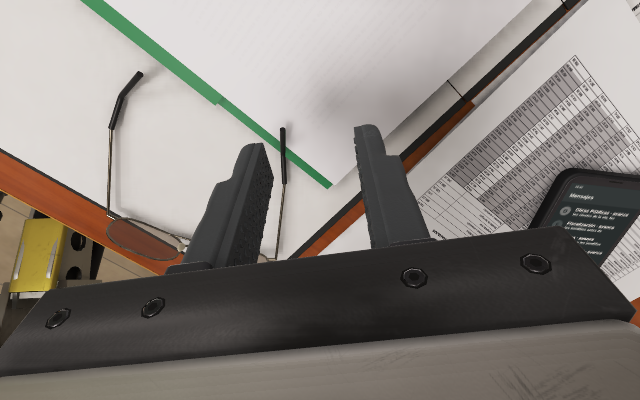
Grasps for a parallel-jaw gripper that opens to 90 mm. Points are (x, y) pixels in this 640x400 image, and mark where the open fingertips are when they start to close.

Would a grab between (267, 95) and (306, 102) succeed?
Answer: No

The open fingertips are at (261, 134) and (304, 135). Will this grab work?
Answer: Yes

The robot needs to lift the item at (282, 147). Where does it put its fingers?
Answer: [[265, 134], [301, 139]]

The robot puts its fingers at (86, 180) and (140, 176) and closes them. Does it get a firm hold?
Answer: Yes

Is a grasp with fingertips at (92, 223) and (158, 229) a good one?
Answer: No

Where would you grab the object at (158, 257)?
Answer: [[94, 162], [134, 163]]

